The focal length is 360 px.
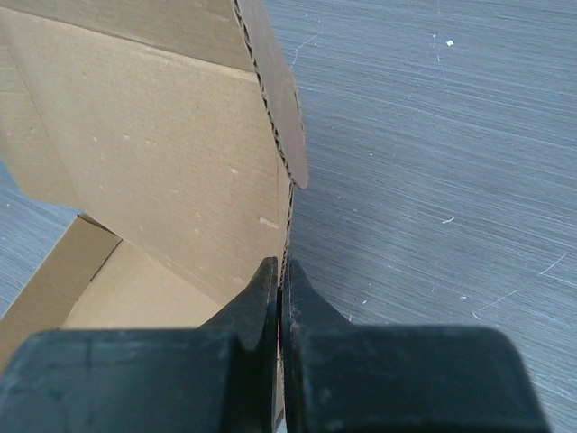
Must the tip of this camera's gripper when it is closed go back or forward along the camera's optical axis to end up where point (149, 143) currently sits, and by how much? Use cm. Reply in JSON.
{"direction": "forward", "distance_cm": 5.5}

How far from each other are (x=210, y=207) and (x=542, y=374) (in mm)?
298

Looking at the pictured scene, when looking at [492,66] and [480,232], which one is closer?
[480,232]

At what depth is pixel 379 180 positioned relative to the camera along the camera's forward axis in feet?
1.196

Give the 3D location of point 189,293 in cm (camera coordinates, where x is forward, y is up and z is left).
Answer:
(35.5, -7.3, 9.4)

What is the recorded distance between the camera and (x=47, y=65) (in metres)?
0.226

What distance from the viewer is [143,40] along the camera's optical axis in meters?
0.162

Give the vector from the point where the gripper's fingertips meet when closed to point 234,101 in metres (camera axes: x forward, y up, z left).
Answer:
(-0.001, 0.068, 0.018)

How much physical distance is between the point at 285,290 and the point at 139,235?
21.6 cm

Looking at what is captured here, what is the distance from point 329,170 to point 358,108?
81mm

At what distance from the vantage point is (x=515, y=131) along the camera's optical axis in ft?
1.154

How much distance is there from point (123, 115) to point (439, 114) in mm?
313

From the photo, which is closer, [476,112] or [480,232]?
[480,232]

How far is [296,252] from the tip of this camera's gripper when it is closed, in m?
0.212

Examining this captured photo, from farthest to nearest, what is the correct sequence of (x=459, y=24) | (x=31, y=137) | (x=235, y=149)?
(x=459, y=24)
(x=31, y=137)
(x=235, y=149)

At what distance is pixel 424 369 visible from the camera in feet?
0.103

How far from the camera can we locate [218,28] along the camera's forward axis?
0.135 m

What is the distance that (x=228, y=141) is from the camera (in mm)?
162

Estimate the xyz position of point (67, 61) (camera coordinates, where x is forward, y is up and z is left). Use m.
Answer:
(0.210, 0.095, 0.130)

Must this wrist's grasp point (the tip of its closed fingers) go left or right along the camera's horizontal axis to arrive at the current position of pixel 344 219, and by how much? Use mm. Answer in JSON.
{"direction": "right", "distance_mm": 64}

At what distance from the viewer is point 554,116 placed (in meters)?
0.348

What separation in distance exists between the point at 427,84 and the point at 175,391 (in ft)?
1.400

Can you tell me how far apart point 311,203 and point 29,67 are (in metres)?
0.258

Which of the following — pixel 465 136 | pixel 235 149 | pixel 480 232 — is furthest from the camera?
pixel 465 136

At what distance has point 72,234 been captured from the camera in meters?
0.352

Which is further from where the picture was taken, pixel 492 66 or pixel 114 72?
pixel 492 66

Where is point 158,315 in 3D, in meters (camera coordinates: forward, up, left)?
(0.356, -0.095, 0.126)
